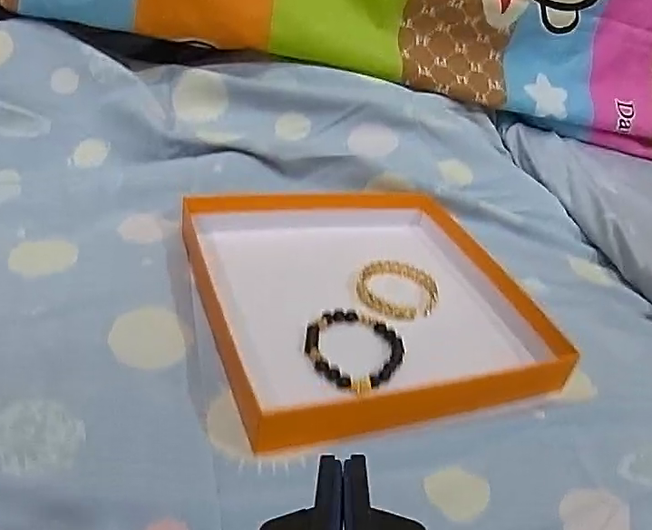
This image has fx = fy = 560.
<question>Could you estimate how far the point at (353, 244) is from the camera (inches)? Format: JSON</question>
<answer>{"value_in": 17.1}</answer>
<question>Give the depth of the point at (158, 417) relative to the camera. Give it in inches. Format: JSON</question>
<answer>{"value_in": 10.3}</answer>
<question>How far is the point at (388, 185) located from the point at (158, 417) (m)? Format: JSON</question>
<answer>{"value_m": 0.295}</answer>
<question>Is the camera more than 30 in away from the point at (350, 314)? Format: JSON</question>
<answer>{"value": false}</answer>
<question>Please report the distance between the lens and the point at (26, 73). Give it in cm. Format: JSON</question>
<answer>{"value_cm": 48.4}</answer>
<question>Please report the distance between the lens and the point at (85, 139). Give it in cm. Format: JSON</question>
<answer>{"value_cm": 50.2}</answer>
